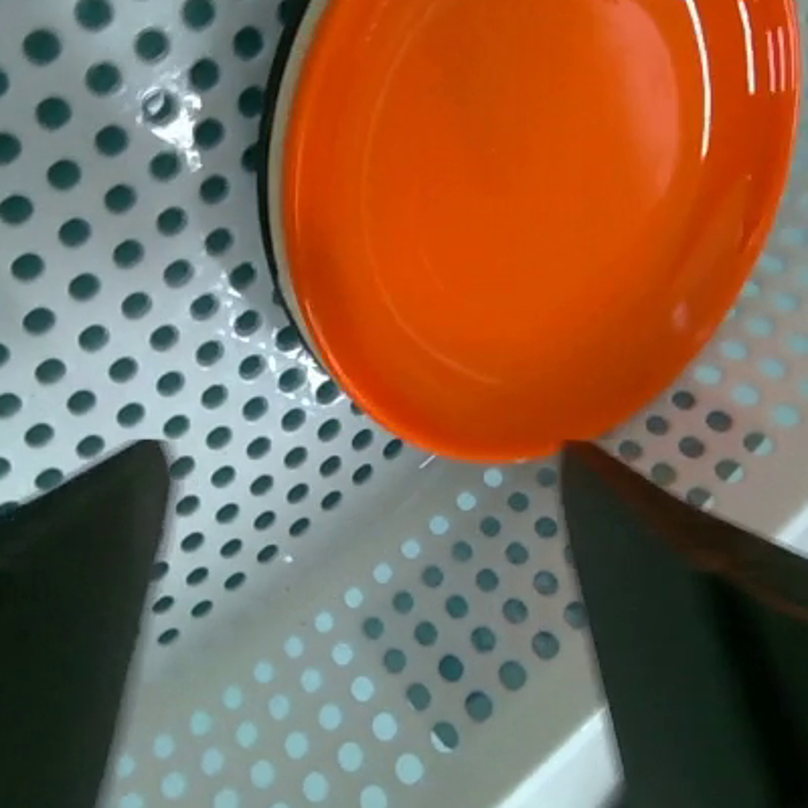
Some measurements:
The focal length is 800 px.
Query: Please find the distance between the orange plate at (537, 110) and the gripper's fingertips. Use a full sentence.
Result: The orange plate at (537, 110) is located 3.9 inches from the end effector's fingertips.
